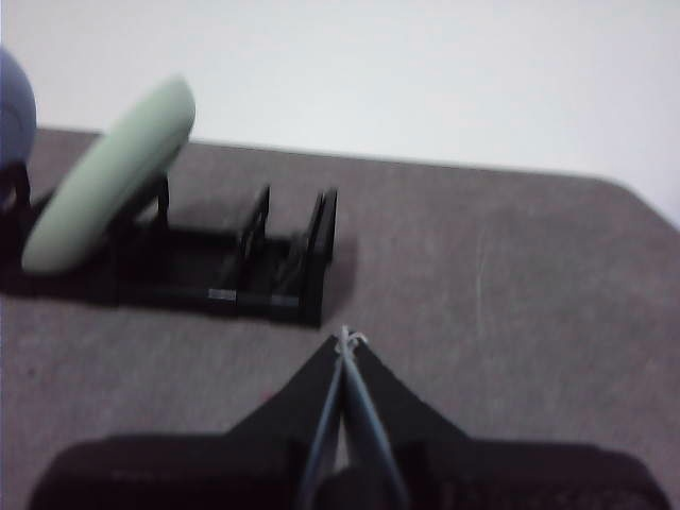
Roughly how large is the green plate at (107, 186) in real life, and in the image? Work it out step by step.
Real size ≈ 18.2 cm
Opposite edges: (27, 270), (190, 90)
Apparent size = √((190 − 27)² + (270 − 90)²) = 243 px
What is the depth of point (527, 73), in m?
0.72
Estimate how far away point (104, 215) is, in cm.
33.8
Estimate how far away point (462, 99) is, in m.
0.74
